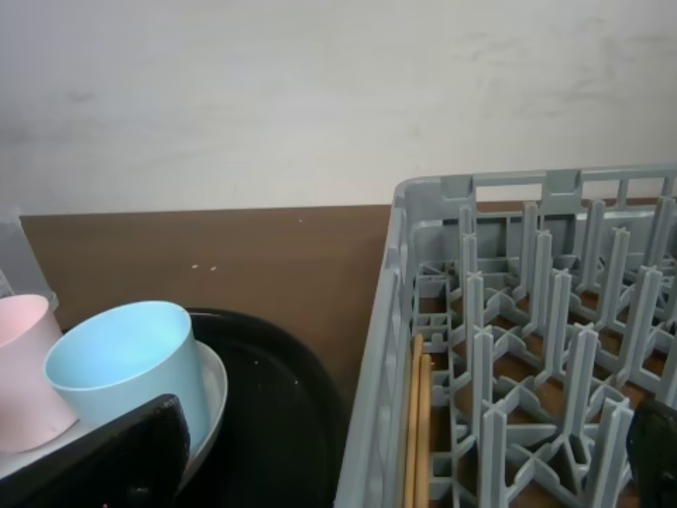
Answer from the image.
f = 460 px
(1) I'm trying to figure out which is farther from the gripper's fingertips, the pink cup located at [11, 408] or the blue cup located at [124, 360]. Which is it?
Solution: the pink cup
(2) Would a person carrying the blue cup located at [124, 360] over to the small black tray located at [274, 459] have to move it toward the right or the left side of the photo?
Solution: right
(3) Would the gripper's fingertips be past the small black tray located at [274, 459] after a 300 mm push forward? Return a boolean.
Solution: true
